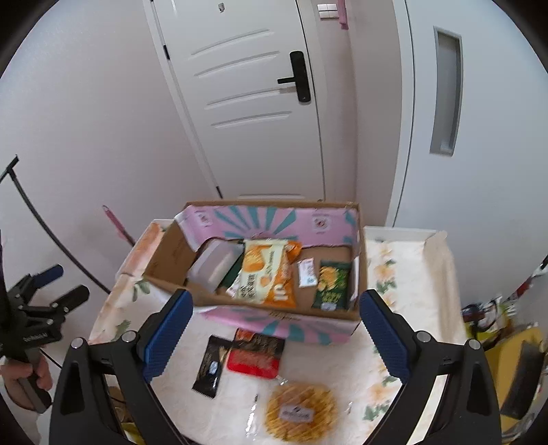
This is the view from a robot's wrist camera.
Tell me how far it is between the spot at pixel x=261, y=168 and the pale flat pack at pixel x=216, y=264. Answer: approximately 102.0 centimetres
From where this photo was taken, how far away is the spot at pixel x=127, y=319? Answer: approximately 33.4 centimetres
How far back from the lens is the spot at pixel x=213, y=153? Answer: approximately 123.3 centimetres
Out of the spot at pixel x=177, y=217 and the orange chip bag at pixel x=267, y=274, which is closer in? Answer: the orange chip bag at pixel x=267, y=274
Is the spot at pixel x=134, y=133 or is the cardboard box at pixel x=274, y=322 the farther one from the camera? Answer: the spot at pixel x=134, y=133
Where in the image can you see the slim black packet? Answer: x=211, y=365
